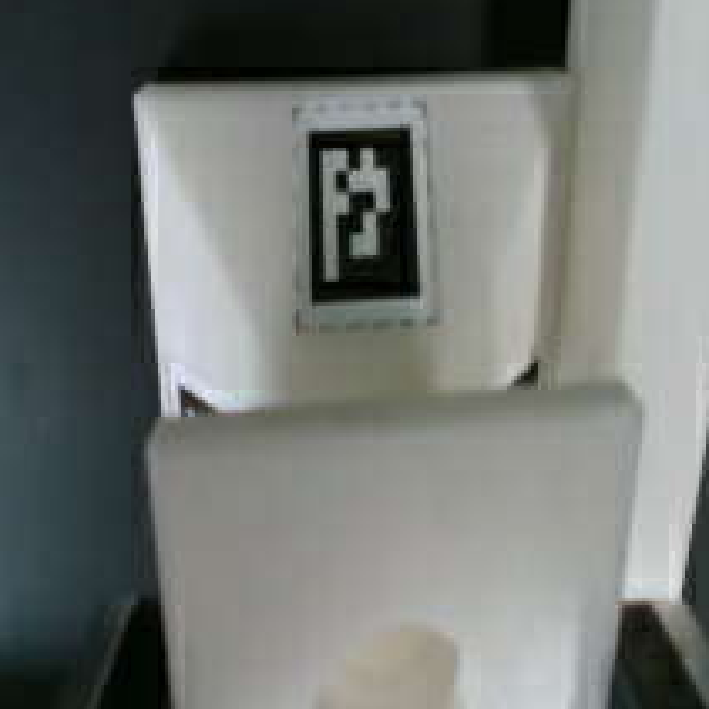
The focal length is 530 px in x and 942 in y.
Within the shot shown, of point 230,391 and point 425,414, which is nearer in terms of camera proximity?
point 425,414

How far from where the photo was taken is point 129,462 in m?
0.126

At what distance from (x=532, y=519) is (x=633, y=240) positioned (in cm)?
3.5

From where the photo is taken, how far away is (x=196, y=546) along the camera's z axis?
0.260ft

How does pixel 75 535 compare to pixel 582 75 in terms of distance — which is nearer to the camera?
pixel 582 75

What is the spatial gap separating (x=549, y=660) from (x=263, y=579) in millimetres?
47

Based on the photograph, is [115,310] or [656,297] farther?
[115,310]

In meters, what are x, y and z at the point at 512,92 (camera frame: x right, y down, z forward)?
(0.033, -0.030, 0.110)

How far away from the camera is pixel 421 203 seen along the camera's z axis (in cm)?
10.9

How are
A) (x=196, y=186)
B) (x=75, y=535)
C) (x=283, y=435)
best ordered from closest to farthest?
(x=283, y=435)
(x=196, y=186)
(x=75, y=535)

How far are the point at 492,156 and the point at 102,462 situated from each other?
0.318 feet

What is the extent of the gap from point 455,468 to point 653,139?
0.048m

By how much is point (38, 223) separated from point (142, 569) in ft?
0.170

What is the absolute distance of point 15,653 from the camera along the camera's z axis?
0.135 m

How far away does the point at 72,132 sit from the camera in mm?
110

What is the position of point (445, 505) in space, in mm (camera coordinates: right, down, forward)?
(14, 13, 80)

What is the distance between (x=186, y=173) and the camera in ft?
0.351

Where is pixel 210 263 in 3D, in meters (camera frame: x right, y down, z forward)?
(-0.030, -0.010, 0.109)

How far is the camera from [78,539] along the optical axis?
0.425 feet

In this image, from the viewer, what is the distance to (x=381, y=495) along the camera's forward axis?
0.079 meters

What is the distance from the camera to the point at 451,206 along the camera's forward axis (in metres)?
0.110

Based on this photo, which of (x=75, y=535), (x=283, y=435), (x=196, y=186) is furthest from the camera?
(x=75, y=535)

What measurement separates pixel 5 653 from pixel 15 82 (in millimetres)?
81
